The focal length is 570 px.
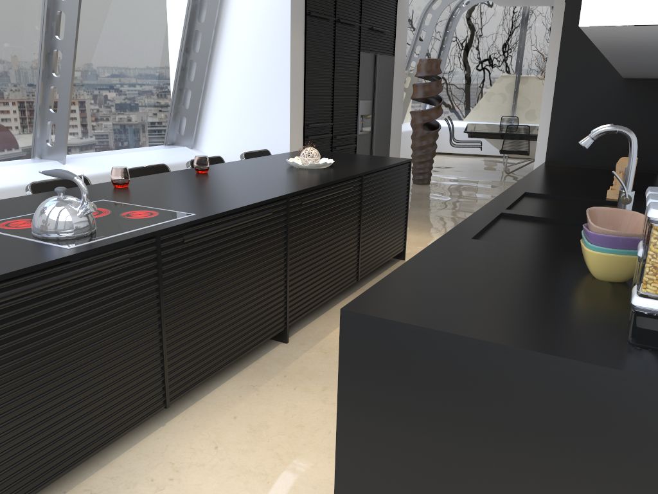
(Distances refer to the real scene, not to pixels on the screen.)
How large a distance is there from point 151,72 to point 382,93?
9.77 ft

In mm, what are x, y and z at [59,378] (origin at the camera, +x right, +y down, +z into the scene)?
(-887, 432, 1875)

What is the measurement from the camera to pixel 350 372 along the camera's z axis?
1483mm

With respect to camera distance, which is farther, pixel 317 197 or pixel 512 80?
pixel 512 80

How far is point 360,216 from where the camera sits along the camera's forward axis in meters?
3.88

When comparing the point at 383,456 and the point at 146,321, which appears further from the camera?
the point at 146,321

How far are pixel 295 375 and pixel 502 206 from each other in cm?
132

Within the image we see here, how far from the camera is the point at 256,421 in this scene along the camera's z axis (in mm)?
2462

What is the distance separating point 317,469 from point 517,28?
456 inches

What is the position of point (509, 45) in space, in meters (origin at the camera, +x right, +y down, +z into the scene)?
(3.76, -4.19, 11.89)

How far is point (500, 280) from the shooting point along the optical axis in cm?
171

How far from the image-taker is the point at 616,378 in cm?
118

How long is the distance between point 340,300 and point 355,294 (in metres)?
0.15

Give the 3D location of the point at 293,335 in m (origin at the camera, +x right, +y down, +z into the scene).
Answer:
(-0.21, 0.51, 3.32)

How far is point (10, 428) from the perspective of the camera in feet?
5.74

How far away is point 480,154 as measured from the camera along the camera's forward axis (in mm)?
12973

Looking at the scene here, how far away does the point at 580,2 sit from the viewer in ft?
14.0

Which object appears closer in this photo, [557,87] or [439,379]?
[439,379]

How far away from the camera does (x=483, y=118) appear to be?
41.8 ft

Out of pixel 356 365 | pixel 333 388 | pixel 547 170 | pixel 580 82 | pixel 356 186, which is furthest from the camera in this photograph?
pixel 580 82

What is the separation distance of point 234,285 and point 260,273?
0.71 ft

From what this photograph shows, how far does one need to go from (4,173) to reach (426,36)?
8.42m

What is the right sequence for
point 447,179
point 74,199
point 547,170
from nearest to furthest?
1. point 74,199
2. point 547,170
3. point 447,179
